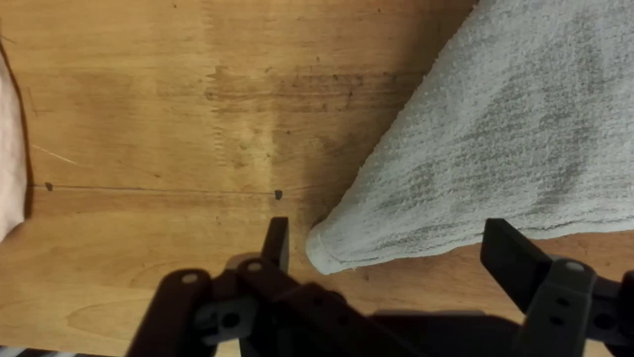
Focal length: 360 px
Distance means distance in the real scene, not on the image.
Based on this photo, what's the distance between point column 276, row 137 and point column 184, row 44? 6.7 cm.
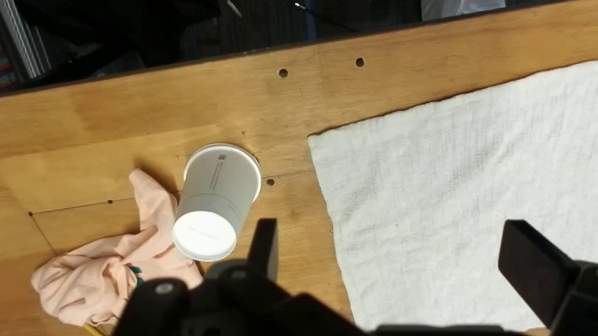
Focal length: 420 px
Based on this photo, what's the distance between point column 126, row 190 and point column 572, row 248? 57.6 cm.
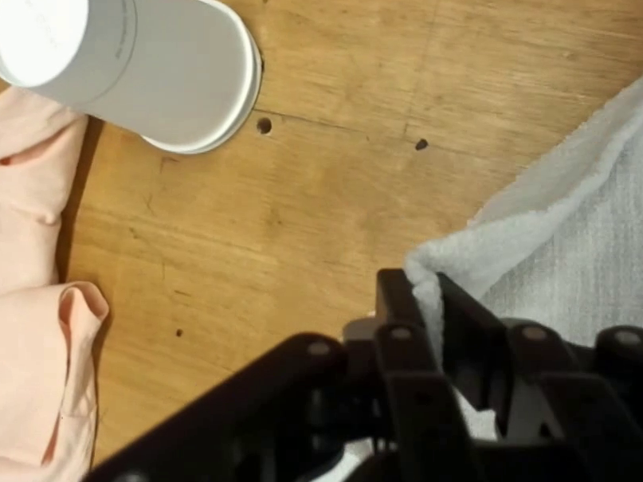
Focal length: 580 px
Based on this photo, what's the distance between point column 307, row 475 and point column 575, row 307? 11.2 cm.
